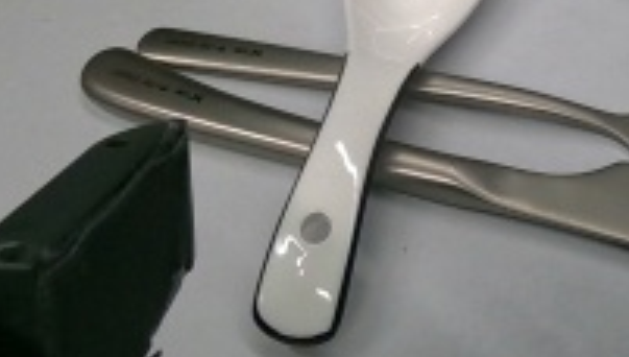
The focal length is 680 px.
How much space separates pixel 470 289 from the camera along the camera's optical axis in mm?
135

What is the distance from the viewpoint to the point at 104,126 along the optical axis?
7.04 inches

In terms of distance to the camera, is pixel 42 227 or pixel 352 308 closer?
pixel 42 227

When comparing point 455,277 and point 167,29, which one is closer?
point 455,277

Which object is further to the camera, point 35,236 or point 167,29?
point 167,29

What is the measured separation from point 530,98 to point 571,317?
0.053 meters

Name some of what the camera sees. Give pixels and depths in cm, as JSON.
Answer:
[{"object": "white spoon", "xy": [383, 57], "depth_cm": 15.8}]

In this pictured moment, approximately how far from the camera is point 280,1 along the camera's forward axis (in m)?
0.198

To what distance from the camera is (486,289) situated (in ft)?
0.442

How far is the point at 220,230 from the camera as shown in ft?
0.506

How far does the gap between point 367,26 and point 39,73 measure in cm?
9.4

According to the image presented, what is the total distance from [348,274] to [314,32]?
0.264ft

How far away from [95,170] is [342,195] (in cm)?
6.6

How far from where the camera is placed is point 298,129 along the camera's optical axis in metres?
0.162

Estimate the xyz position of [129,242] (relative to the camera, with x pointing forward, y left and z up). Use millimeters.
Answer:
(75, 19, -6)

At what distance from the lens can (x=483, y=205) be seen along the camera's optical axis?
0.144m

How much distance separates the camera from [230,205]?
15.8 cm

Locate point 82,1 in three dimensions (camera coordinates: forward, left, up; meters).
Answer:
(0.213, 0.070, 0.055)
